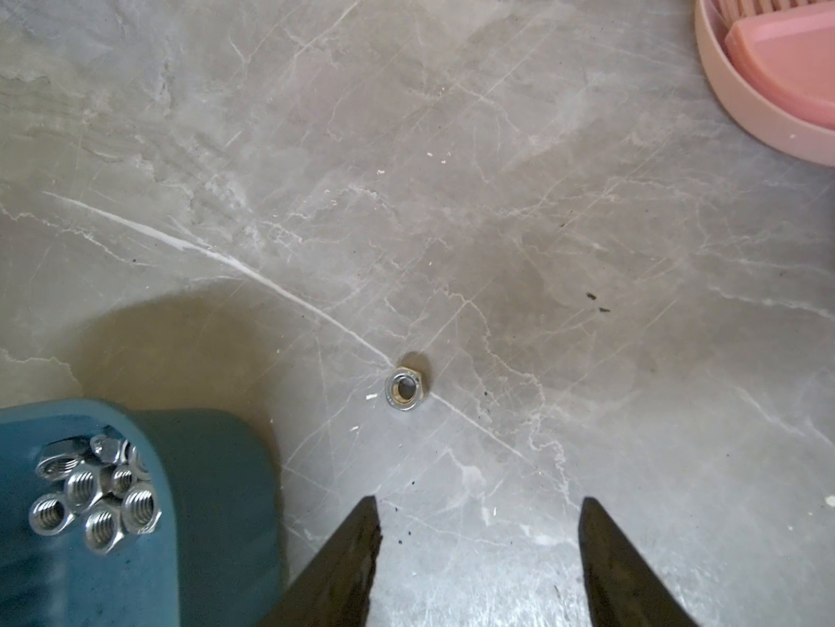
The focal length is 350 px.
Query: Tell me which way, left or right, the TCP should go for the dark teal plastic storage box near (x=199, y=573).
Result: The dark teal plastic storage box near (x=199, y=573)? left.
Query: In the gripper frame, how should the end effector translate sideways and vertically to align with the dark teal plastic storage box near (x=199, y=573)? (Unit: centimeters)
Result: In gripper coordinates, pointing the fingers straight at the dark teal plastic storage box near (x=199, y=573) calls for a shift of 10.1 cm left and 5.0 cm down.
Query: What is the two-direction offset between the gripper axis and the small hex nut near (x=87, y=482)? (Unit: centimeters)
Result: The alignment correction needed for the small hex nut near (x=87, y=482) in gripper coordinates is 21.3 cm left and 7.7 cm down.
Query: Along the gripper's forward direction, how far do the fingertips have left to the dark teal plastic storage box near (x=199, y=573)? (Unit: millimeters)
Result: The dark teal plastic storage box near (x=199, y=573) is 13 mm ahead.
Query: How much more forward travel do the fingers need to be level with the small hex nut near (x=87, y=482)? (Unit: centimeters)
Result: Roughly 7.2 cm.
